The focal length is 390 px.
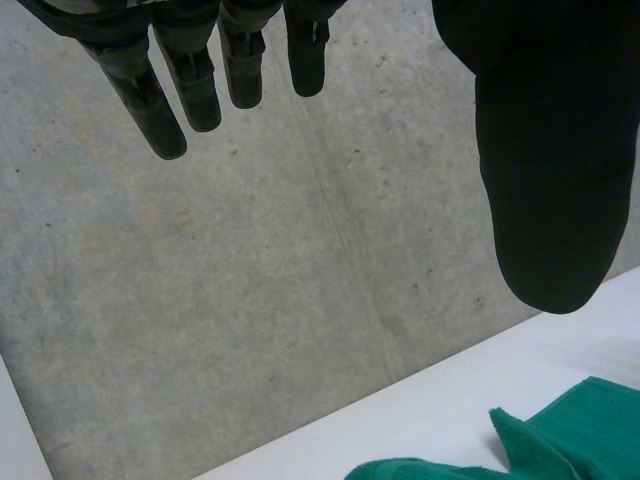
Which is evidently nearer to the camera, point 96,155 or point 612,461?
point 612,461

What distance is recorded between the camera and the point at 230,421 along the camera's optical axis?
25.94 inches

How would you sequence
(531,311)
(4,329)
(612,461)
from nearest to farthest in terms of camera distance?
(612,461) < (4,329) < (531,311)

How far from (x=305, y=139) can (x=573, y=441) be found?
0.57 m

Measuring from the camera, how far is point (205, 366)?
0.65m

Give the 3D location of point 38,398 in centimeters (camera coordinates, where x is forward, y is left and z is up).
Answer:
(59.9, 43.5, -23.9)

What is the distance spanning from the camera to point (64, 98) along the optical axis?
0.61m

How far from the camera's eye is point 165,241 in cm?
64.0

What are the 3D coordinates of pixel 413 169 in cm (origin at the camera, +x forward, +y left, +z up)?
(73.3, -17.3, 13.8)

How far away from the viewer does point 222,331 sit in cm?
65.8

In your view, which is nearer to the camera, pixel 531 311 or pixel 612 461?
pixel 612 461

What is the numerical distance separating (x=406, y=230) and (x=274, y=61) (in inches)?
15.00

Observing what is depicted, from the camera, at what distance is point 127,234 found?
24.69 inches

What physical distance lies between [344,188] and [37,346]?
1.817 feet

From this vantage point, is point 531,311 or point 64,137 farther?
point 531,311

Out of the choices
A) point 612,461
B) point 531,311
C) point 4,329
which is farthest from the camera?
point 531,311

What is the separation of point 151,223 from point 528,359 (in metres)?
0.66

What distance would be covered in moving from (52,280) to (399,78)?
2.237 ft

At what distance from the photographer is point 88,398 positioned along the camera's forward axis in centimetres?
61.4

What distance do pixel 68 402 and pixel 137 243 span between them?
0.27m

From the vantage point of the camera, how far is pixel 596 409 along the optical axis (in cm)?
45.5

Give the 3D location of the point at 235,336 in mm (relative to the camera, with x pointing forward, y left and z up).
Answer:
(662, 144, -157)

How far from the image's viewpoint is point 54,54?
0.60 metres
